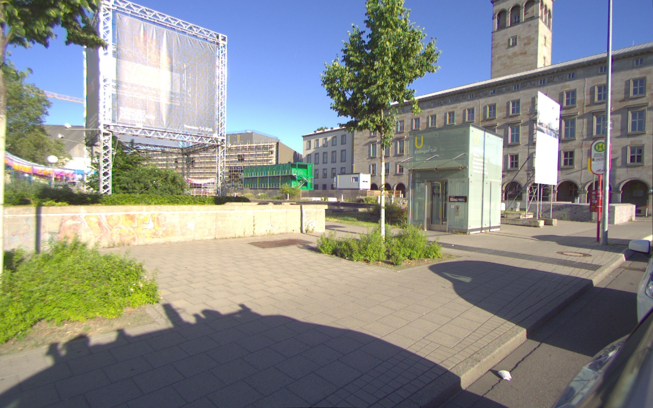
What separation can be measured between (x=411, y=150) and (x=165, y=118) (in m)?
11.0

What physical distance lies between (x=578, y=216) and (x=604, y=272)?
2155 centimetres

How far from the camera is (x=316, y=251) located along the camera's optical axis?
26.4 ft

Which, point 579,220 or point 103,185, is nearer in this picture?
point 103,185

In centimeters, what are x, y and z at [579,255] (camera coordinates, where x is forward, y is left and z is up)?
(844, -643, -134)

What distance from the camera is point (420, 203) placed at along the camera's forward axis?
14.9m

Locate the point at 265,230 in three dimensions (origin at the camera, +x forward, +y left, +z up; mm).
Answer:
(10535, 1773, -905)

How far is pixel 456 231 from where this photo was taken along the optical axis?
1364 centimetres

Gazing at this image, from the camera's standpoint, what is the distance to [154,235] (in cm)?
841

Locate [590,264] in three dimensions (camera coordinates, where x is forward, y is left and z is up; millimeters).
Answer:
(7429, -5909, -1369)

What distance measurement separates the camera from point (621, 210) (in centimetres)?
2314

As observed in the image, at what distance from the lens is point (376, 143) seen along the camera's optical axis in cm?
7342

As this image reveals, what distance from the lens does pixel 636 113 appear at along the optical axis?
42.7 meters

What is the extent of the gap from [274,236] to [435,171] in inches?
310

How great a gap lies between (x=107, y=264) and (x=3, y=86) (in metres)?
3.17

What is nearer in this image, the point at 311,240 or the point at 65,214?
the point at 65,214

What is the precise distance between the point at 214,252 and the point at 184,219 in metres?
1.95

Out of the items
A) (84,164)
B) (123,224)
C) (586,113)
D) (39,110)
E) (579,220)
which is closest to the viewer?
(123,224)

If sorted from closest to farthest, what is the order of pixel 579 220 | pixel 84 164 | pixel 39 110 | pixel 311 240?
1. pixel 311 240
2. pixel 84 164
3. pixel 579 220
4. pixel 39 110

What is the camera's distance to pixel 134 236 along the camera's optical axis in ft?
26.7

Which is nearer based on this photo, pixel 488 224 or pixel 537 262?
pixel 537 262

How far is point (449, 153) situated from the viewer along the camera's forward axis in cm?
1387

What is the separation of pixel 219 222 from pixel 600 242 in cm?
1200
